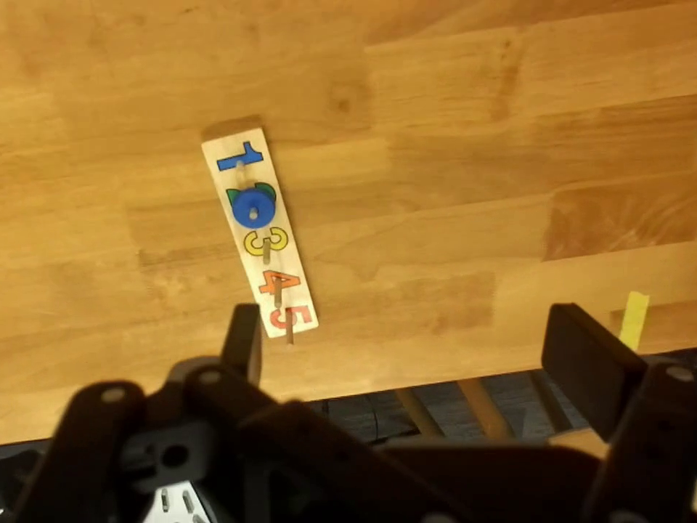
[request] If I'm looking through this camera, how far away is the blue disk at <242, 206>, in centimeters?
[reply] ~46.4 centimeters
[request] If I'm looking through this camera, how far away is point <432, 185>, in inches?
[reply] ~19.6 inches
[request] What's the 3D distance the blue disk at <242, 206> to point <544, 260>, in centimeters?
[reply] ~30.8 centimeters
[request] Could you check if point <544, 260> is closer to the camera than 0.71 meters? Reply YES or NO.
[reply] YES
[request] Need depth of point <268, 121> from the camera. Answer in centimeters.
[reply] ~45.0 centimeters
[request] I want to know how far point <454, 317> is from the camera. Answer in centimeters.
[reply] ~57.6 centimeters
